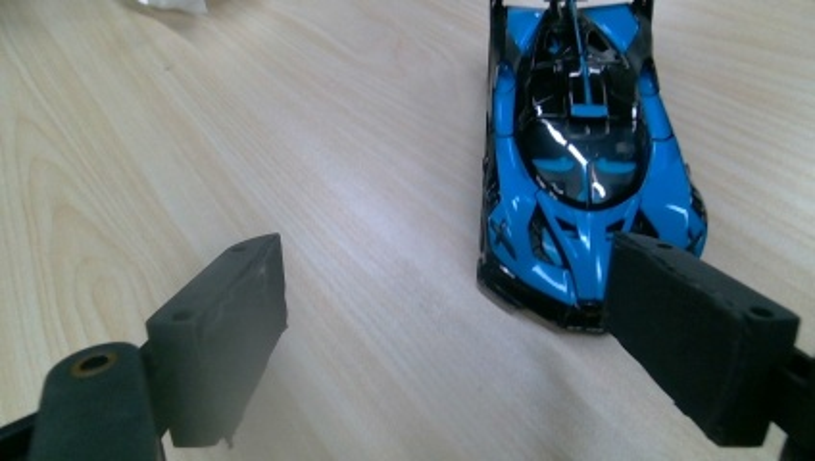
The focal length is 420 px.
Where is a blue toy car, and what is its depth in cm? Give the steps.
Location: (587, 179)
Edge pixels: (483, 165), (685, 165)
Apparent size = 685 - 483 = 202 px
Physical size ≈ 6.5 cm
Depth = focal length × physical size / apparent size = 420 × 6.5 / 202 = 13.5 cm
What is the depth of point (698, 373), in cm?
7.0
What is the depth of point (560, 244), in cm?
13.0
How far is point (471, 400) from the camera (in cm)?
12.6
